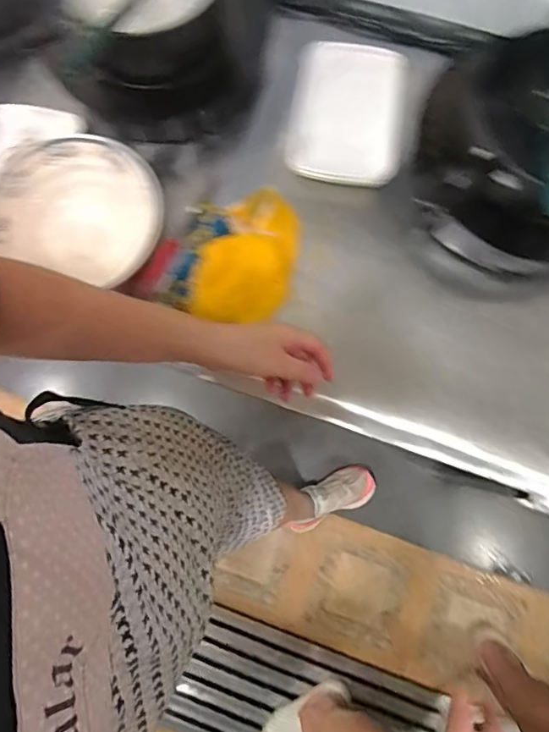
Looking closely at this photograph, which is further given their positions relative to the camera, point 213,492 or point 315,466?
point 315,466

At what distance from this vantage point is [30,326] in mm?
401

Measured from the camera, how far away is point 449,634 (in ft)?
4.254

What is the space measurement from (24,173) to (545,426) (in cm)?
72.1

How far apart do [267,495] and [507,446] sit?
38.4cm

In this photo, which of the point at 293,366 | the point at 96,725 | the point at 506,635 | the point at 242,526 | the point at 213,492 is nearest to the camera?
the point at 96,725

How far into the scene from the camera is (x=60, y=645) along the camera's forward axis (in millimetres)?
227

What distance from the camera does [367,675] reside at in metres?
1.265

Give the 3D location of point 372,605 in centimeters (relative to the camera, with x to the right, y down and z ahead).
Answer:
(24.5, 57.7, 131.9)

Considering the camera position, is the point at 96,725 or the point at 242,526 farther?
the point at 242,526

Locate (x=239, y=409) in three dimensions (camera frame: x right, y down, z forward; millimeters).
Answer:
(-92, 102, 1350)

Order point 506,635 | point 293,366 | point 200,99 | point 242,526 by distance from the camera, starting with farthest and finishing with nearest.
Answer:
point 506,635, point 242,526, point 200,99, point 293,366

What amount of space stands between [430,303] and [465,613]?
0.938m

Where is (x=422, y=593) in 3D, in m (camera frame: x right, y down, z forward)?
(0.372, 0.553, 1.327)

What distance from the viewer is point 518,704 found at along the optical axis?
107.9 centimetres

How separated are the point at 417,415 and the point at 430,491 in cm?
78.1

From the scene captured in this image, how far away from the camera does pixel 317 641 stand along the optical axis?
131.0 centimetres

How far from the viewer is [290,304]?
0.631 metres

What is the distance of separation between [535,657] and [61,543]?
1365 mm

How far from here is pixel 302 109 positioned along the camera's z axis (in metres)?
0.671

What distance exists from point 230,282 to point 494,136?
0.383 meters

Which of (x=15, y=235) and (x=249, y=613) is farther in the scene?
(x=249, y=613)

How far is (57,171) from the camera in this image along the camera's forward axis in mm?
617
